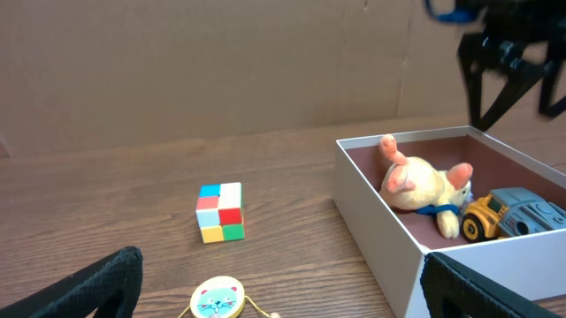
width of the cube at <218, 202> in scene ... 0.05m
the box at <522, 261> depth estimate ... 0.22m
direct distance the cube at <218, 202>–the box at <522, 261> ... 0.28m
